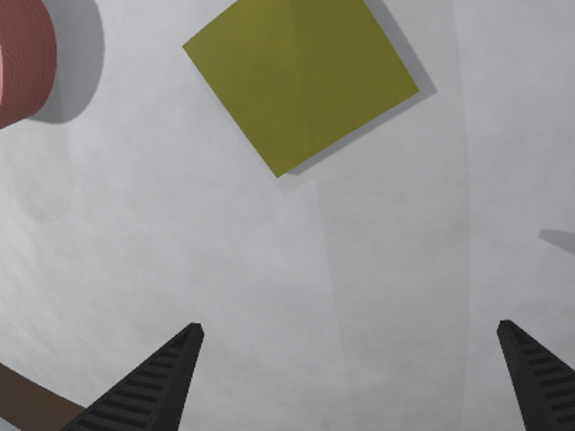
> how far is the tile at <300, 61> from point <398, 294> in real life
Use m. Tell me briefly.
The direct distance between point <398, 294> and the tile at <300, 61> works out to 0.158m.
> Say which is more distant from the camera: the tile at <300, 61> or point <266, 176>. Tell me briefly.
Between the tile at <300, 61> and point <266, 176>, the more distant from the lens is point <266, 176>.
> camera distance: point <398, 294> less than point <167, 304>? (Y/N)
Y.
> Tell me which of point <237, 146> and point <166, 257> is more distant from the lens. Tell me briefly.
Of point <237, 146> and point <166, 257>, the one with the larger depth is point <166, 257>.
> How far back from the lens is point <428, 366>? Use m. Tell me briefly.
Point <428, 366> is at a depth of 0.268m.
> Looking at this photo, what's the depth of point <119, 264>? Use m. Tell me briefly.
Along the camera's viewing axis, point <119, 264> is 0.271m out.
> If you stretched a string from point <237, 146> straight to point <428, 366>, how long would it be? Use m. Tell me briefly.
Point <237, 146> and point <428, 366> are 0.220m apart.
